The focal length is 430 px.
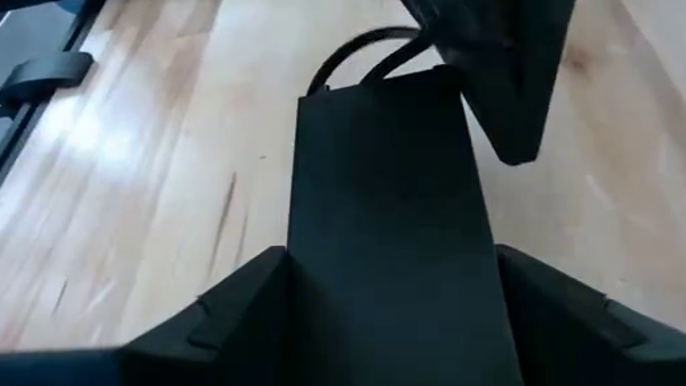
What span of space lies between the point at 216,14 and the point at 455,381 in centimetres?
28.6

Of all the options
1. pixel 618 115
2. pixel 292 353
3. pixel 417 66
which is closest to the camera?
pixel 292 353

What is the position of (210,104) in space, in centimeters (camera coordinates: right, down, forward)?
(-7.3, -4.8, 23.8)

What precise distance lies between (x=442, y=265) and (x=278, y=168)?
0.119 m

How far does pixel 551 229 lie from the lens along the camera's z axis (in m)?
0.148

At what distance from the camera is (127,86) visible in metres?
0.269

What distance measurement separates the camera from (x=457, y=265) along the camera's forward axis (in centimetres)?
9.3

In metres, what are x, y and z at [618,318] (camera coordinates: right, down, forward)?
(0.045, 0.020, 0.068)

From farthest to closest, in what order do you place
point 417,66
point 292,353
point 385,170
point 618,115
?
point 417,66, point 618,115, point 385,170, point 292,353

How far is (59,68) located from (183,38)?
0.085 meters

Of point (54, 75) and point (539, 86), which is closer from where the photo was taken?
point (539, 86)

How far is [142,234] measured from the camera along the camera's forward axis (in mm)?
193

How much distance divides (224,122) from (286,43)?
0.066m

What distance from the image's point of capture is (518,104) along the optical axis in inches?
5.10

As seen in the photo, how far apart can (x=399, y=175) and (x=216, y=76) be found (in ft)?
0.580

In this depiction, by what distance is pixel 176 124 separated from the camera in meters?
0.233

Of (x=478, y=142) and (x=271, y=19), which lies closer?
(x=478, y=142)

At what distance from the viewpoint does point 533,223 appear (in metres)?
0.151

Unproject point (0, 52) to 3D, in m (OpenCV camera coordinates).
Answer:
(-0.267, -0.109, 0.338)

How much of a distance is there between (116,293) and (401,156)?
0.441 ft

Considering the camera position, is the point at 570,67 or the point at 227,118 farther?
the point at 227,118

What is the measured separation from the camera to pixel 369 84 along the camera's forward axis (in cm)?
13.8

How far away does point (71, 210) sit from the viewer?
21.3 cm
